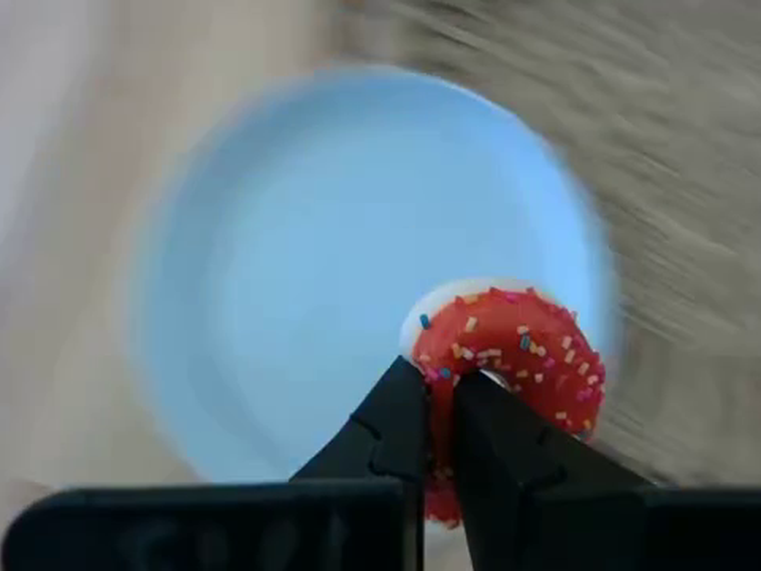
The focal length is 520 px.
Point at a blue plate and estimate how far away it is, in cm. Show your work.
Position in the image: (297, 272)
Edges: (132, 331), (573, 185)
Size in pixels = √((573 - 132)² + (331 - 185)²) = 465 px
Actual size ≈ 18.5 cm
Distance = focal length × actual size / size in pixels = 520 × 18.5 / 465 = 20.7 cm
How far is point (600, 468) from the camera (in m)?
0.064
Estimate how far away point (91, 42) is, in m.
0.242
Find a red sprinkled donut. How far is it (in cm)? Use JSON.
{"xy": [514, 368], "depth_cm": 9.5}
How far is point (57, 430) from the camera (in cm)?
20.8
